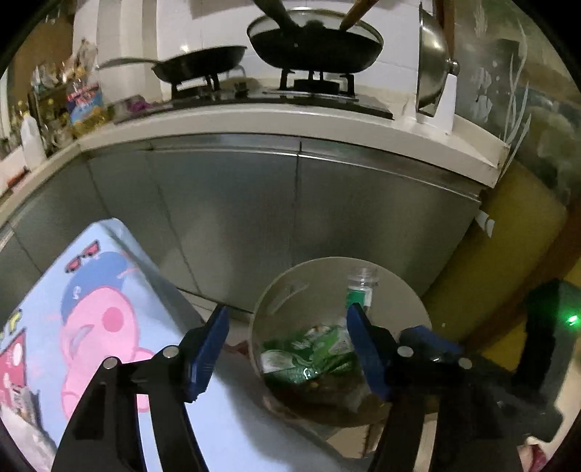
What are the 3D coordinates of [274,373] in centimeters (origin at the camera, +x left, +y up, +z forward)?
(1.2, -12.6, 20.1)

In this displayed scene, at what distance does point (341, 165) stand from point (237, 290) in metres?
0.549

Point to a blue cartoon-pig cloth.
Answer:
(94, 326)

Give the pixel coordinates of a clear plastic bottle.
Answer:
(359, 287)

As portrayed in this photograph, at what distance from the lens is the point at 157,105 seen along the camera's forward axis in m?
0.511

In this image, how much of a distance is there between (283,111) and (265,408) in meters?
0.385

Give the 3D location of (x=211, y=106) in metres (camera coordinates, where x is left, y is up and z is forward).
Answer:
(0.153, 0.287, 0.364)

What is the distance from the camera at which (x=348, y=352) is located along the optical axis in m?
0.211

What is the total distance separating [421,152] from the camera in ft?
0.918

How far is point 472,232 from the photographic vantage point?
35.4cm

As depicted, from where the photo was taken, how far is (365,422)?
15.2cm

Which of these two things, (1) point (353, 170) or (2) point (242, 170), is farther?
(2) point (242, 170)

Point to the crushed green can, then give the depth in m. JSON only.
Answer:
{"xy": [297, 372], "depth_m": 0.198}

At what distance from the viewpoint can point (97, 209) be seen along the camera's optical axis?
0.615m

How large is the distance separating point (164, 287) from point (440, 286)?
1.934 ft

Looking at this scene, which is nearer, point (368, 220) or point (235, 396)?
point (235, 396)

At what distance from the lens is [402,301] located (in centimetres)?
26.7

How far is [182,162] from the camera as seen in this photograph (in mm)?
435

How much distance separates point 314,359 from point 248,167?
0.352 metres

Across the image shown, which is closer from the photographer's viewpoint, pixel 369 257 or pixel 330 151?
pixel 330 151

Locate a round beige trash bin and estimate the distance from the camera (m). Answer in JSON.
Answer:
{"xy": [410, 294], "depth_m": 0.254}
